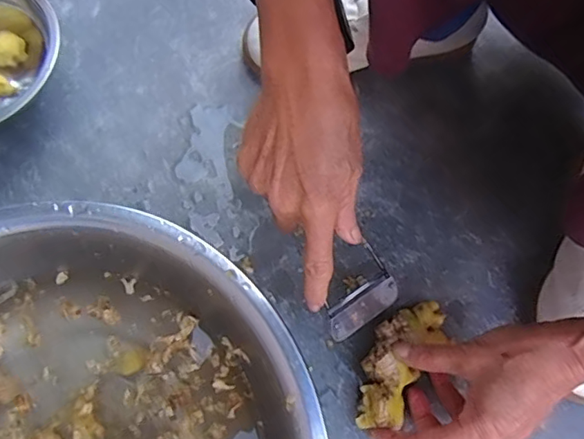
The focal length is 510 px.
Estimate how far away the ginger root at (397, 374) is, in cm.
38.2
